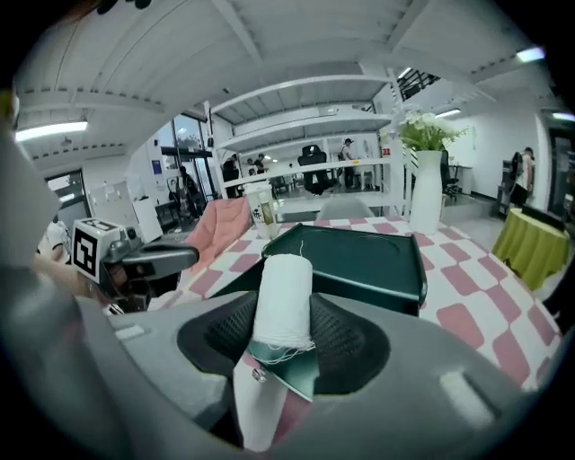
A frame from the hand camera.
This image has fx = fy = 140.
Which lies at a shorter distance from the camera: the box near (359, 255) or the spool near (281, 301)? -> That's the spool.
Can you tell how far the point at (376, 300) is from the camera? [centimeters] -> 13 centimeters, roughly.
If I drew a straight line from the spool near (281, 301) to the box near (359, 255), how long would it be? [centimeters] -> 16 centimeters or so.
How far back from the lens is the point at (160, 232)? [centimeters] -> Roughly 284 centimeters from the viewpoint.
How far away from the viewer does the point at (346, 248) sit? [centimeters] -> Around 21 centimeters.
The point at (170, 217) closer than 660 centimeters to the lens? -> yes
